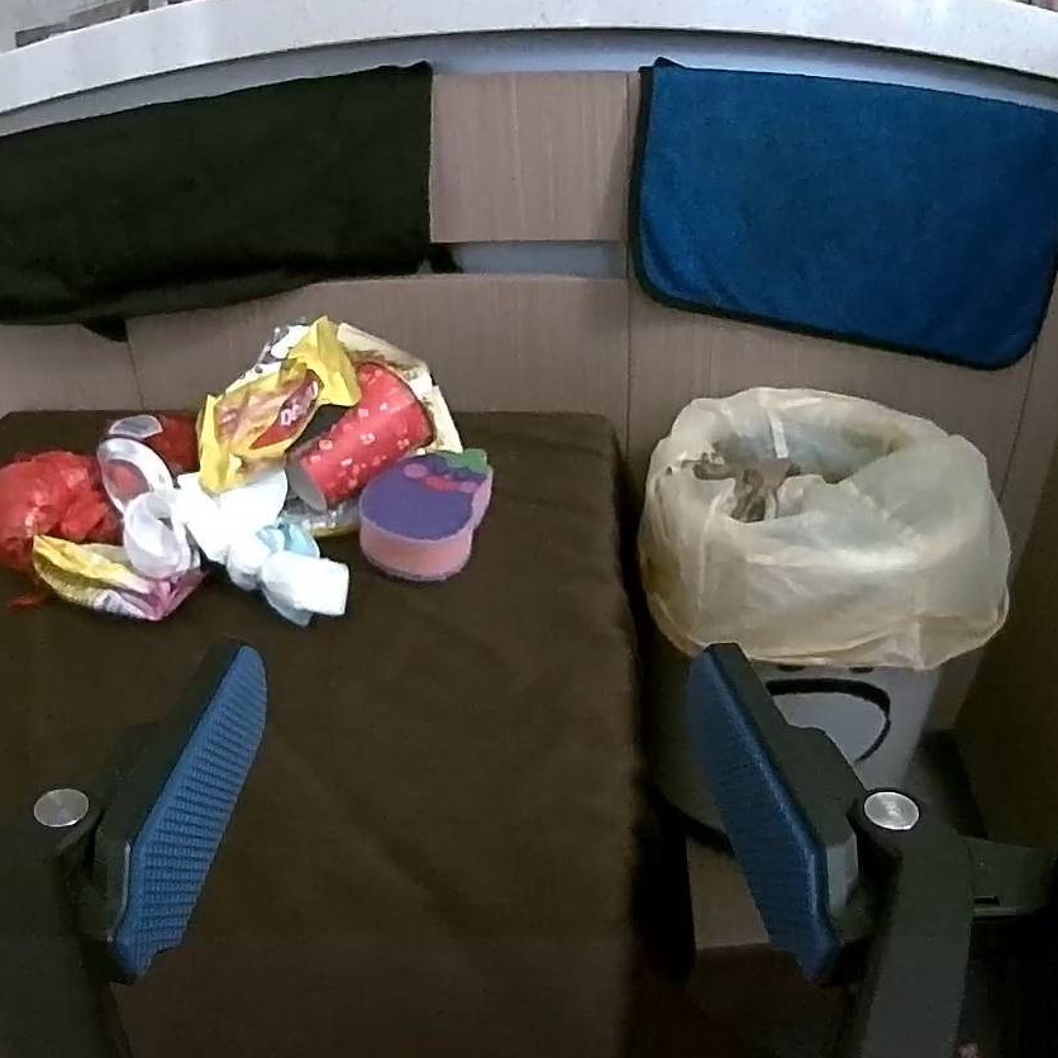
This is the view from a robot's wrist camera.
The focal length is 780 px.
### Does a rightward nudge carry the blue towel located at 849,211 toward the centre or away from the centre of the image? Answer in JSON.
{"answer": "away from the centre"}

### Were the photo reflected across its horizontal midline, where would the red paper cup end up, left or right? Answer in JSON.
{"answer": "left"}

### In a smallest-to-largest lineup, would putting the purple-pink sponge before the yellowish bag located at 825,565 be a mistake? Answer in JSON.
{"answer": "no"}

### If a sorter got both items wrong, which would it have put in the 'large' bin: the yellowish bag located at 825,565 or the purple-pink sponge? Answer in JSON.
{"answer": "the purple-pink sponge"}

